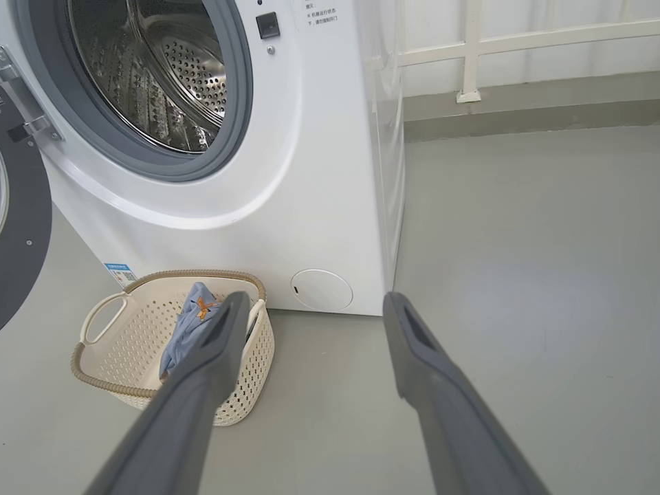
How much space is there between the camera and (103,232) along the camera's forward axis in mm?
581

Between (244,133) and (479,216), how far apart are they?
0.546 metres

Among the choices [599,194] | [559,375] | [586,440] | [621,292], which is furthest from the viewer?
[599,194]

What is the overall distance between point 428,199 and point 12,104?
0.794 metres

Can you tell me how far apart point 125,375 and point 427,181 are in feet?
2.599

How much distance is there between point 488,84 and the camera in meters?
1.098

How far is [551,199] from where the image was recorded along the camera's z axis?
2.478 ft

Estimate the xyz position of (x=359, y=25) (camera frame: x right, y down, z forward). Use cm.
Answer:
(2.7, -20.0, 30.5)

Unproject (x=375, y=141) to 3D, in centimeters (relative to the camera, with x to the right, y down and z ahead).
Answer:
(5.0, -11.7, 38.5)

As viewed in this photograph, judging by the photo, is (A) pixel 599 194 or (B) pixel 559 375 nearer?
(B) pixel 559 375

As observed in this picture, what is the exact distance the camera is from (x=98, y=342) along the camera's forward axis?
500 millimetres

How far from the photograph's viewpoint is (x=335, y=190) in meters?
0.415

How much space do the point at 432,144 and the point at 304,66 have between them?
83.2 cm

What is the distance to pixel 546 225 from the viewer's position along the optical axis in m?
0.690

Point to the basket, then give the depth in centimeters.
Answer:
(116, 361), 52.1 centimeters

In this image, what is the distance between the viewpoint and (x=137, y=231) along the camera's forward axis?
55.7 centimetres

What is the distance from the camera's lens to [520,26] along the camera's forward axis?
93.5 centimetres
